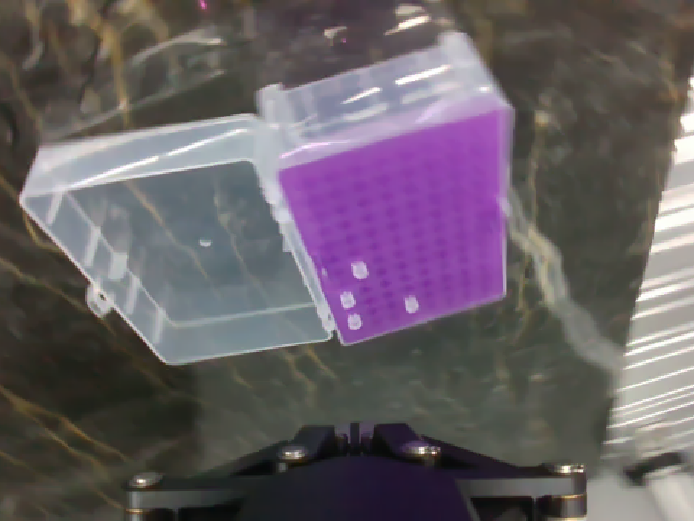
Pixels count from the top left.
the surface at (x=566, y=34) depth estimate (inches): 9.9
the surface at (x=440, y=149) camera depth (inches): 8.8
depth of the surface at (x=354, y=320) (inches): 11.5
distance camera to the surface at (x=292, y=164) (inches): 8.5
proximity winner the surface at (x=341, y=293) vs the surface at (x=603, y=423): surface at (x=341, y=293)
